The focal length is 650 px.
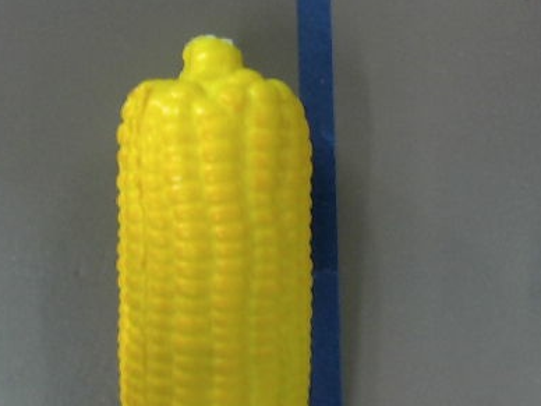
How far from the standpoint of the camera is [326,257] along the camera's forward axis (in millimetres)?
191

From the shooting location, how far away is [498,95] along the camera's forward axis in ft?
0.632

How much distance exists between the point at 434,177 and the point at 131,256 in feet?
0.303

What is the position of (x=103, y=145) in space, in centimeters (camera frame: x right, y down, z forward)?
(-4.8, -1.7, 18.5)

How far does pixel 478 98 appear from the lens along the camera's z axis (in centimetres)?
19.2

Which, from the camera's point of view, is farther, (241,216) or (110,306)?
(110,306)

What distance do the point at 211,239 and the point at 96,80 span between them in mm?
69

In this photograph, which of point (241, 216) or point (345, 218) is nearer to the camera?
point (241, 216)

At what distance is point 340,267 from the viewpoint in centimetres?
19.2

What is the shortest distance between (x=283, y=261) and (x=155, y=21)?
0.268 ft

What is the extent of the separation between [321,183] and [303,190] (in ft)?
0.118

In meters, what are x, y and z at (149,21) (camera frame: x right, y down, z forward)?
(-0.034, -0.052, 0.183)

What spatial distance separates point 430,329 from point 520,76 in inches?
3.10

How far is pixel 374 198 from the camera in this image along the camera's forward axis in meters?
0.192

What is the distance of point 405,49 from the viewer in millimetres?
190

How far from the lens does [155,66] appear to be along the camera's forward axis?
0.605 feet

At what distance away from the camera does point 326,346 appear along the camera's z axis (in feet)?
0.634

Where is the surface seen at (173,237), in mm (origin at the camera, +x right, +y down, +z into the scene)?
(-22, 8, 145)

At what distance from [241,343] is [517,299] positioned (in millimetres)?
95

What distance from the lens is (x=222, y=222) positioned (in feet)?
0.469
